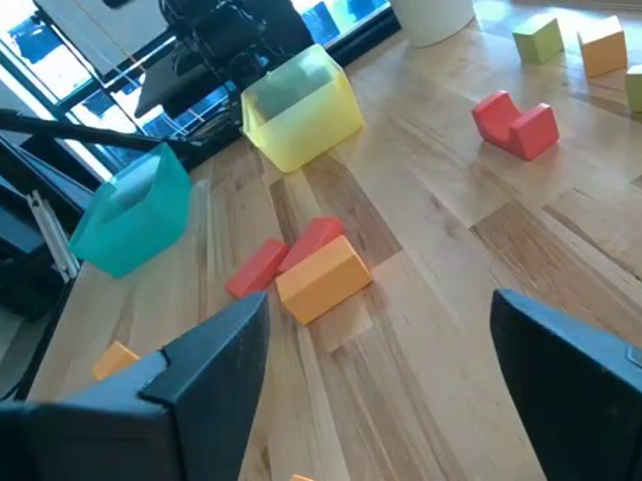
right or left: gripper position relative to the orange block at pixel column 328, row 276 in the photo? right
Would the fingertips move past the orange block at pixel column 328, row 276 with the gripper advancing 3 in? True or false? False
